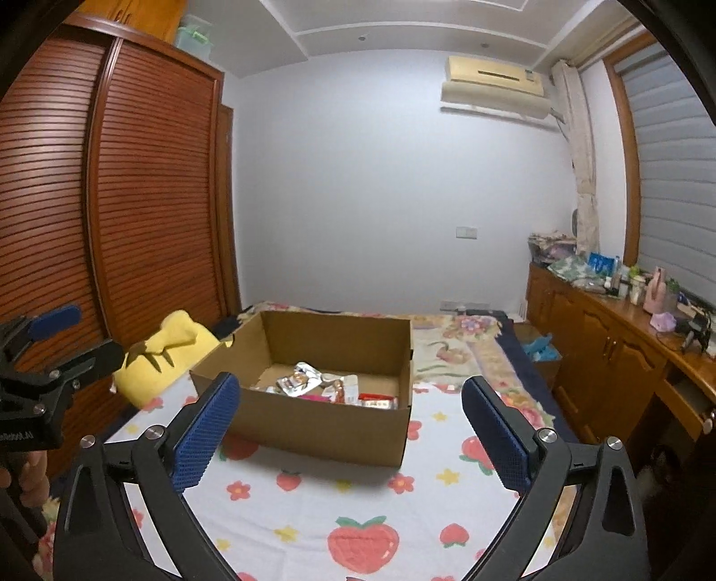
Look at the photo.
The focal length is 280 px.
### What's the length of the vector from the snack packets at column 331, row 387 to the surface at column 228, row 235, in metres? Format: JSON
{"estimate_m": 2.09}

### Which of the snack packets at column 331, row 387 and the surface at column 426, row 230 is at the greater distance from the camera? Format: JSON
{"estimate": "surface at column 426, row 230"}

### Of the surface at column 390, row 115 and the surface at column 228, row 235, is the latter farther from the camera? Format: JSON
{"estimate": true}

### Let me know whether the surface at column 478, row 420 is farther from the camera than 0.07m. Format: JSON
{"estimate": true}

### How much is the distance from the surface at column 426, row 230 to the surface at column 442, row 226, in metres? Format: JSON
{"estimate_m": 0.13}

### Tell me how far it is between the surface at column 328, row 136 and the surface at column 390, row 115. Report lengths in metres. Format: JSON
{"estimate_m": 0.52}

